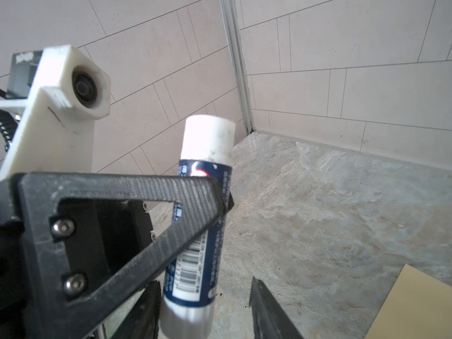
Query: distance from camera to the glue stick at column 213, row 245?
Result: 7.8 centimeters
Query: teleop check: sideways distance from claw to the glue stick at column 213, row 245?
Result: 0.4 centimeters to the right
